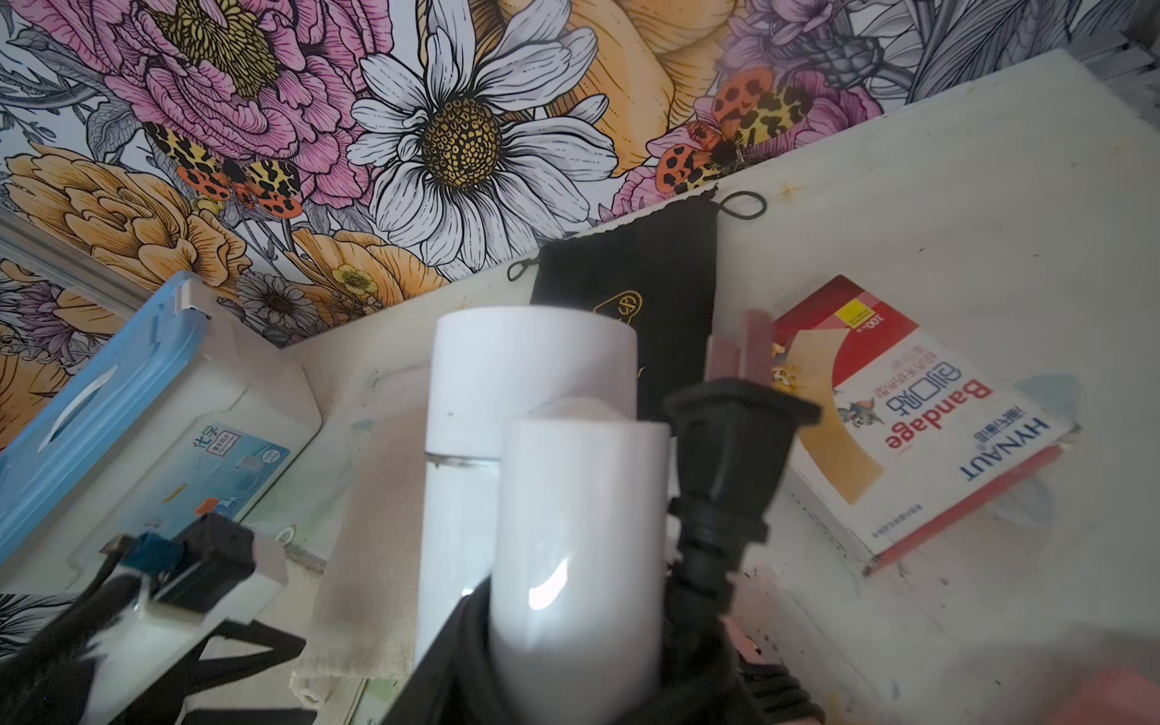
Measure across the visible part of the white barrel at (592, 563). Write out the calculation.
Actual span: about 3.0 cm
Opposite edges: (495, 559), (665, 567)
Apparent span = sqrt((665 - 495)^2 + (567 - 559)^2) = 170 px
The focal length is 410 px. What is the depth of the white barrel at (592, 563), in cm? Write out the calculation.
Depth = focal length * actual span / apparent span = 410 * 3.0 / 170 = 7.2 cm
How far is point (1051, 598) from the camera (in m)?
0.191
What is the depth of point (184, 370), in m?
0.401
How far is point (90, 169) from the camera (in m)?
0.483
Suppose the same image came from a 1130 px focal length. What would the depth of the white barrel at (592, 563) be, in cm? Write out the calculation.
Depth = focal length * actual span / apparent span = 1130 * 3.0 / 170 = 19.9 cm
